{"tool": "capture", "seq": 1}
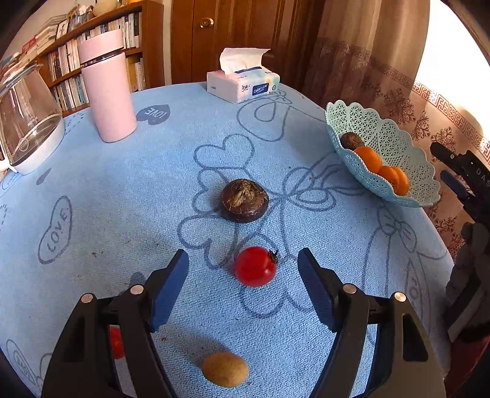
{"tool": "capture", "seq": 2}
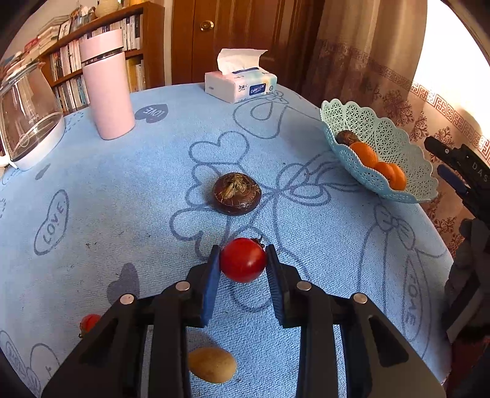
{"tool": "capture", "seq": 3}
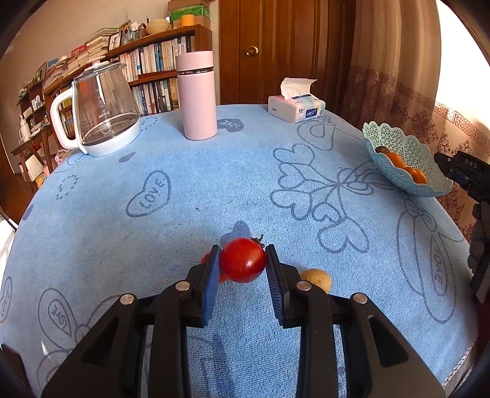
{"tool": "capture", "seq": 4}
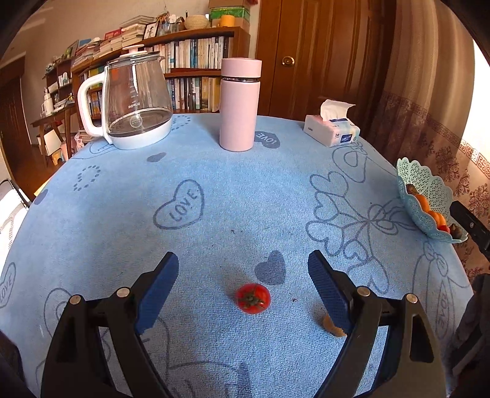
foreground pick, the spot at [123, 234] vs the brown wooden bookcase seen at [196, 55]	spot at [123, 234]
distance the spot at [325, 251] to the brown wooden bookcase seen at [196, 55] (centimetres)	116.3
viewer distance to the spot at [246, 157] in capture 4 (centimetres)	31.0
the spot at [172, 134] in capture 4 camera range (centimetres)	36.0
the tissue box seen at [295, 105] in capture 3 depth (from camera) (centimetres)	36.7
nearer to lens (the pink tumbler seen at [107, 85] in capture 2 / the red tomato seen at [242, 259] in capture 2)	red tomato
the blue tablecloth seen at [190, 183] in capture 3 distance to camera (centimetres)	23.4
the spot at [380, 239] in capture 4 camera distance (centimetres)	20.0
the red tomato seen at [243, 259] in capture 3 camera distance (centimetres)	10.6
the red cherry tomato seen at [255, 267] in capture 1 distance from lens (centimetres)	11.9
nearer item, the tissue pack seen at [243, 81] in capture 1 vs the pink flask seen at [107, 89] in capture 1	pink flask
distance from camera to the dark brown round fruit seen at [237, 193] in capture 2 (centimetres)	15.2
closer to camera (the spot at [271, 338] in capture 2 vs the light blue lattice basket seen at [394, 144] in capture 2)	spot at [271, 338] in capture 2
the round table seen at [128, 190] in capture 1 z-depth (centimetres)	16.9
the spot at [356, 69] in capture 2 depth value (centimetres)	52.2
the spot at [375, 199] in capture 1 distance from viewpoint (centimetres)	20.2
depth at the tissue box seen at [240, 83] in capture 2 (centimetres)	28.9
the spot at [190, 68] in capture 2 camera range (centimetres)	86.8
